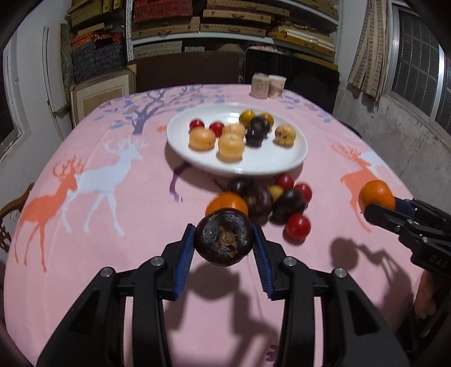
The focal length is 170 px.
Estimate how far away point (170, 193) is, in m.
0.23
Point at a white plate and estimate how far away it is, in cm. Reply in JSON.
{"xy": [270, 159], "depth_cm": 28.0}
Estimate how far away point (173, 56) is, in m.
1.02
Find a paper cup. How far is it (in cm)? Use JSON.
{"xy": [276, 80], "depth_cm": 52.4}
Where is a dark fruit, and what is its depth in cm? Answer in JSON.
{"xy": [223, 237], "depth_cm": 10.8}
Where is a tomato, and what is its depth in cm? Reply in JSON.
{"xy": [298, 227], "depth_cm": 17.1}
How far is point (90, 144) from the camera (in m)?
0.30
